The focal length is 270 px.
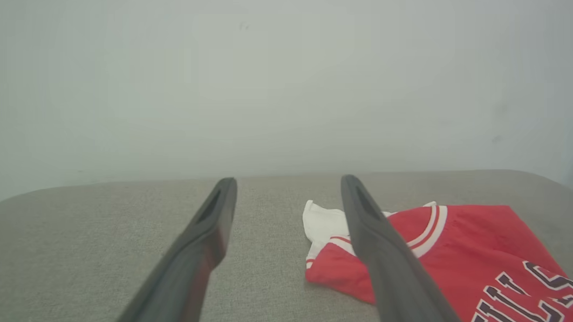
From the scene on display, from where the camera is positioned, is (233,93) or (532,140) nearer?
(233,93)

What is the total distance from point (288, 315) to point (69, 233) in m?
0.283

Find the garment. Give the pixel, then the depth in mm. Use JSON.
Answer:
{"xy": [475, 271], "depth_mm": 249}

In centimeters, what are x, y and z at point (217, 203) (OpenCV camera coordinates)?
(-2.3, 1.4, 9.0)

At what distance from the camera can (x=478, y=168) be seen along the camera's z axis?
78.9 cm

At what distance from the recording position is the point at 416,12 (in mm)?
573

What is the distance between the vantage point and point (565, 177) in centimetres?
89.0

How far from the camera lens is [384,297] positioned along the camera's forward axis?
2.48 inches

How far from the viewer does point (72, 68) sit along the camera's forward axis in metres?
0.520

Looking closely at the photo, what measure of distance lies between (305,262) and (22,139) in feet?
2.164

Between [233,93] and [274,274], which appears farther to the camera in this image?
[233,93]

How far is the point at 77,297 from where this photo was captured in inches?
9.41

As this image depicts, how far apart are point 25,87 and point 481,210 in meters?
0.797

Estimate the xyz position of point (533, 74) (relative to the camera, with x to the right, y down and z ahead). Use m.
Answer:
(0.702, -0.247, 0.687)

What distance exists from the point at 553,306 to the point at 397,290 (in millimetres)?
271

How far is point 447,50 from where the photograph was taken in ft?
2.033

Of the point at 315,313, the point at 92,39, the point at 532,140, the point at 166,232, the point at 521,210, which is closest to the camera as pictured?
the point at 315,313

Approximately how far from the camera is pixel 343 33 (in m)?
0.569
